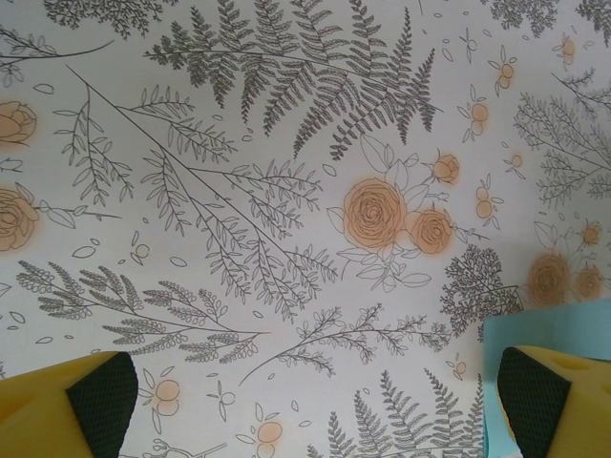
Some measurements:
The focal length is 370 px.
Prompt: What is the depth value of pixel <385, 336>?
1. 32cm 2. 22cm
Response: 2.

Prompt: How far is pixel <31, 142> from me, looking through this camera?
1. 9cm 2. 15cm 3. 5cm
Response: 2.

Prompt: What depth would a depth sensor at the camera report for pixel <439, 64>?
1. 38cm 2. 13cm 3. 22cm
Response: 3.

Prompt: Is pixel <556, 42> more remote from the camera than pixel <61, 294>?
1. No 2. Yes
Response: 2.

Prompt: Is pixel <113, 442> further back in the scene than pixel <251, 346>?
1. Yes 2. No
Response: 2.

Prompt: So how far is pixel <31, 142> from pixel <113, 442>?
1. 24cm 2. 46cm 3. 7cm 4. 13cm
Response: 4.

Prompt: How far apart are pixel <61, 294> and pixel <439, 64> in real space, point to point?
1. 51cm 2. 35cm 3. 23cm
Response: 3.

